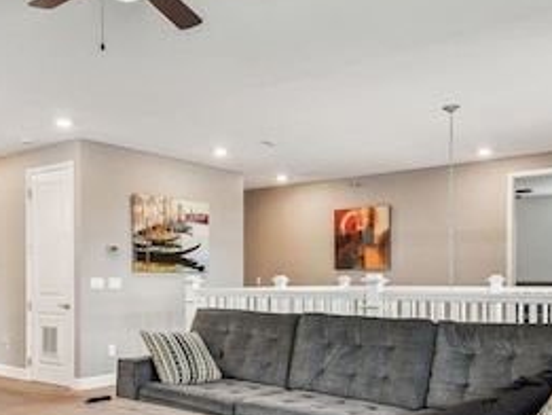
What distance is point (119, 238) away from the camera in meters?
6.76

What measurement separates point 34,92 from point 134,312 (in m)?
2.83

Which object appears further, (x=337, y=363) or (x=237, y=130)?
(x=237, y=130)

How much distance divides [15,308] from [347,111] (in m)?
4.38

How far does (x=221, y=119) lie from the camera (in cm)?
583

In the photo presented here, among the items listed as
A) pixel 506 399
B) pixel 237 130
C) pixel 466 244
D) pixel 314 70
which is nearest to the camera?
pixel 506 399

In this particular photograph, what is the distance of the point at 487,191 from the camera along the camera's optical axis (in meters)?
7.71

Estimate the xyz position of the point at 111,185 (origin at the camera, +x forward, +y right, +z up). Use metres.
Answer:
(6.75, -1.79, 0.22)

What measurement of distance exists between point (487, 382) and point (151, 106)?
357 centimetres

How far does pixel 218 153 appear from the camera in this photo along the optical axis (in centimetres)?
733

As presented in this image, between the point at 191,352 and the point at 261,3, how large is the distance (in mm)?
2153

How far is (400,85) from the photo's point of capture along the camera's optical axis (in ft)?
16.1

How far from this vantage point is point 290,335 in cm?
399

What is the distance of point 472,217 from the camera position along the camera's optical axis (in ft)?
25.6

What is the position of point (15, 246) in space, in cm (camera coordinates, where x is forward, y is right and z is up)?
(712, -304, -47)

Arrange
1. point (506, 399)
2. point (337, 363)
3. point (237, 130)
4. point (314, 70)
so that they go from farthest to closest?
point (237, 130)
point (314, 70)
point (337, 363)
point (506, 399)

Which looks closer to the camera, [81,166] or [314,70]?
[314,70]

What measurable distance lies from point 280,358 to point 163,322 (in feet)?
11.6

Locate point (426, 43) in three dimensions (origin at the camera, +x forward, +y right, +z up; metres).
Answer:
(4.06, 0.91, 0.98)

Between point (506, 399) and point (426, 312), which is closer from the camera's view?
point (506, 399)

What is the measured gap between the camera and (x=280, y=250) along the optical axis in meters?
9.67

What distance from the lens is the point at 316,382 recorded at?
12.1ft

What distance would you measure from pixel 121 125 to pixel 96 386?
2.64 m
